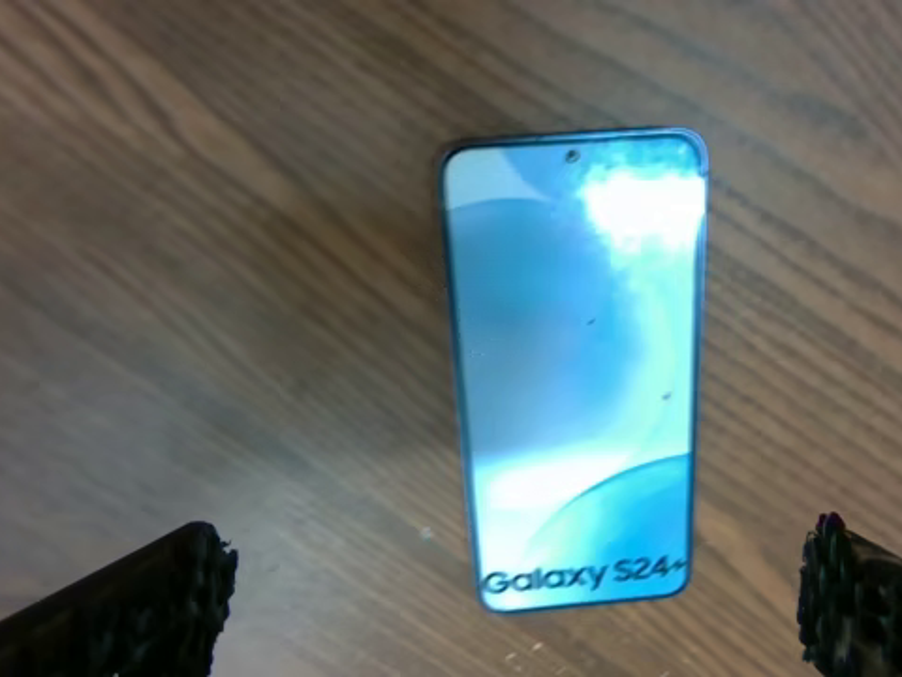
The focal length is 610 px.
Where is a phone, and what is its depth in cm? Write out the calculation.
Location: (572, 209)
Edge pixels: (457, 378), (697, 361)
Apparent size = sqrt((697 - 457)**2 + (378 - 361)**2) = 241 px
True size ~ 7.5 cm
Depth = focal length * true size / apparent size = 610 * 7.5 / 241 = 19.0 cm
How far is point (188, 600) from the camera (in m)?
0.085
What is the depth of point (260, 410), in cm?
19.3
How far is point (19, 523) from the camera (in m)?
0.198
